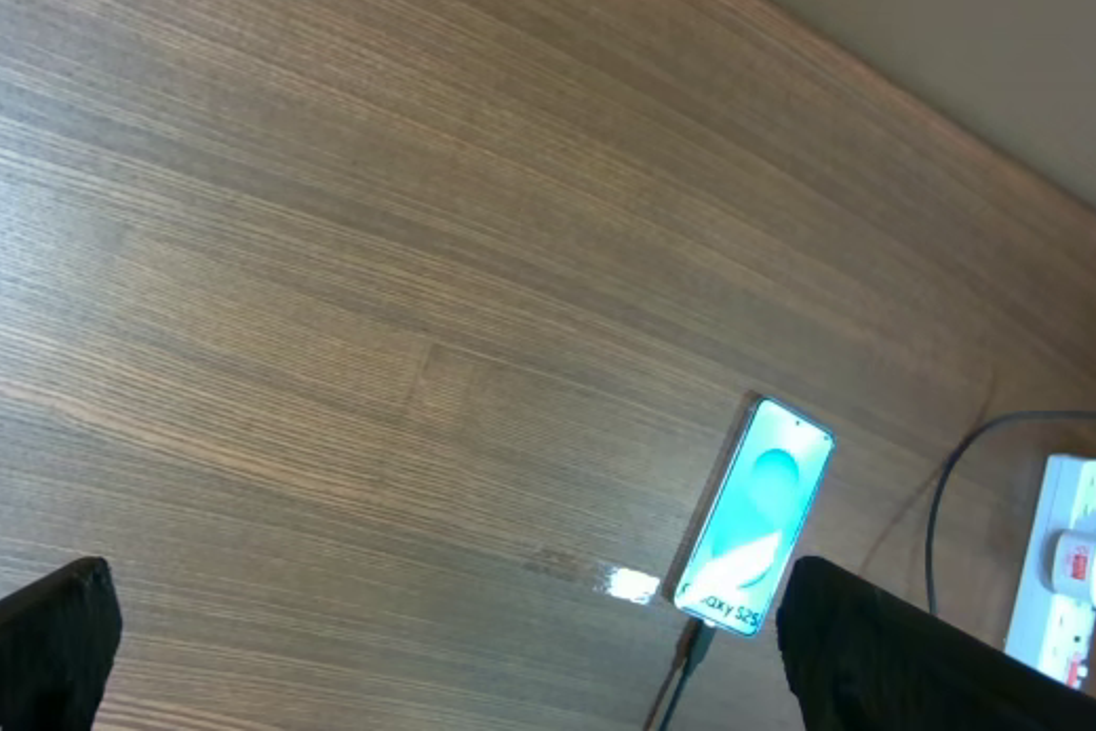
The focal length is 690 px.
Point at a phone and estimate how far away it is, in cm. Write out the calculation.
Pixel: (778, 464)
Opposite edges: (712, 621), (800, 414)
Apparent size = √((800 − 712)² + (621 − 414)²) = 225 px
Actual size ≈ 14.6 cm
Depth = focal length × actual size / apparent size = 690 × 14.6 / 225 = 44.8 cm
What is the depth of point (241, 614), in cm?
35.4
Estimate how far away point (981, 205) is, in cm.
50.2
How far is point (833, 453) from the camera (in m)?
0.468
